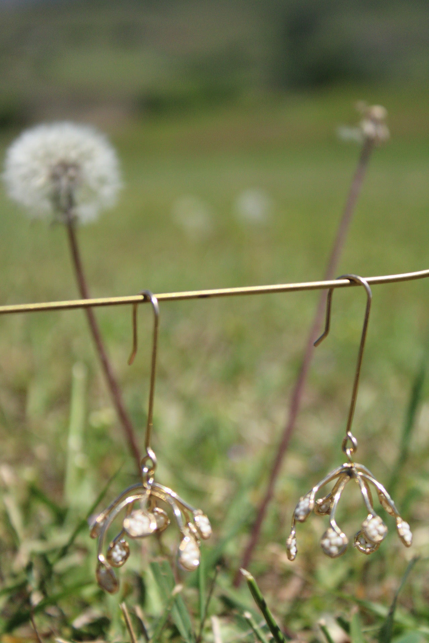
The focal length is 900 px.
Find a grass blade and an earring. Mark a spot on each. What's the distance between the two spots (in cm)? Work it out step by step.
Grass blade: at (86, 518), depth ≈ 20.0 cm
Earring: at (146, 499), depth ≈ 15.8 cm
Offset across the image ≈ 2.1 cm
Depth offset = 20.0 - 15.8 = 4.2 cm
Distance = √(offset across the image² + depth offset²) = √(2.1² + 4.2²) = 4.7 cm
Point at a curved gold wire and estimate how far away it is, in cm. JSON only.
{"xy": [360, 355], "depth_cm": 15.9}
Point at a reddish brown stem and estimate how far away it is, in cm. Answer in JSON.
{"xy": [308, 355], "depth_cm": 20.6}
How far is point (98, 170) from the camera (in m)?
0.210
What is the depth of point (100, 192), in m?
0.214
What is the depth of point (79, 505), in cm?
24.1
